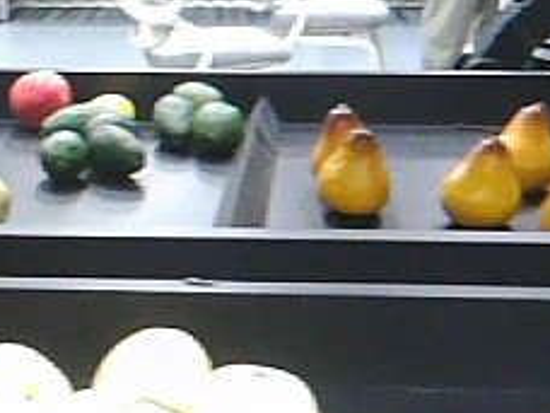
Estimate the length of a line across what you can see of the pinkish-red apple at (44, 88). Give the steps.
Actual size ≈ 8.0 cm
Edges: (17, 116), (60, 73)
Size in pixels = √((60 − 17)² + (116 − 73)²) = 61 px
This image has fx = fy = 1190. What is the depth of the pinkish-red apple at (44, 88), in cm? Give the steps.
Distance from the camera = focal length × actual size / size in pixels = 1190 × 8.0 / 61 = 156.1 cm
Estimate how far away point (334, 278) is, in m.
0.946
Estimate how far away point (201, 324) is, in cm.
85.1
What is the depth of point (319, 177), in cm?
123.3
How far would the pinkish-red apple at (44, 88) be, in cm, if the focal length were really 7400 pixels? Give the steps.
Distance from the camera = focal length × actual size / size in pixels = 7400 × 8.0 / 61 = 970.5 cm
